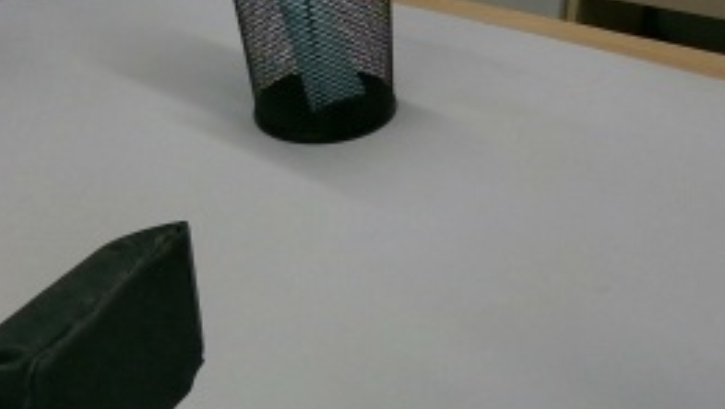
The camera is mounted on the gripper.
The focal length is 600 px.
Measure how far point (255, 305) and the cup @ (311, 29) are from each other. Round it. -> About 5 in.
How much distance separates the camera from the cup @ (311, 29)? Round it. -> About 11 in.
Find the distance between point (255, 305) and the camera. Round it. -> About 9 in.
Tell me which of point (269, 158) and point (549, 402) is more distant from the lens. -> Point (269, 158).
For this image, determine the depth of point (150, 67). Round it. -> About 17 in.
Of point (214, 53) and point (211, 402), which lies nearer to the camera? -> Point (211, 402).
Please report the distance between the lens and point (159, 175). Round it. -> About 12 in.
Can you measure point (159, 175) to point (150, 67)? Round it. -> About 6 in.
